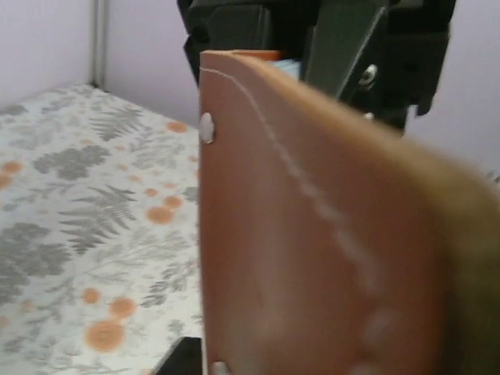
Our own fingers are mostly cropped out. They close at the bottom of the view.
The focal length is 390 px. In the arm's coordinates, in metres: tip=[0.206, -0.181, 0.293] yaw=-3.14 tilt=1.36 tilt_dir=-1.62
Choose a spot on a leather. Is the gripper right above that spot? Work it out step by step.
Leather: at (360, 241)
Going straight down, the gripper lands at: (231, 359)
Gap right in the picture ≈ 0.007 m
Gap up in the picture ≈ -0.012 m, ignoring height (the point only appears above the landing spot because of the viewpoint)
Picture right, in the arm's axes = (cos(yaw), sin(yaw)) = (cos(-3.14), sin(-3.14)) = (-1.000, -0.002)
Picture up, in the arm's axes = (-sin(yaw), cos(yaw)) = (0.002, -1.000)
Move = gap right × picture right + gap up × picture up = 0.007 × (-1.000, -0.002) + (-0.012) × (0.002, -1.000) = (-0.007, 0.012) m
Goal = tip + move = (0.206, -0.181) + (-0.007, 0.012) = (0.199, -0.169) m
Distance to move = √((-0.007)² + 0.012²) = 0.014 m
Lined up (within 0.02 m)? 0.014 < 0.02, so yes
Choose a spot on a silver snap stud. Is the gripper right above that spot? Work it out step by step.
Silver snap stud: at (205, 125)
Going straight down, the gripper lands at: (231, 359)
Gap right in the picture ≈ -0.016 m
Gap up in the picture ≈ 0.031 m
Picture right, in the arm's axes = (cos(yaw), sin(yaw)) = (cos(-3.14), sin(-3.14)) = (-1.000, -0.002)
Picture up, in the arm's axes = (-sin(yaw), cos(yaw)) = (0.002, -1.000)
Move = gap right × picture right + gap up × picture up = -0.016 × (-1.000, -0.002) + 0.031 × (0.002, -1.000) = (0.016, -0.031) m
Goal = tip + move = (0.206, -0.181) + (0.016, -0.031) = (0.222, -0.212) m
Distance to move = √(0.016² + (-0.031)²) = 0.035 m
Lined up (within 0.02 m)? 0.035 ≥ 0.02, so no
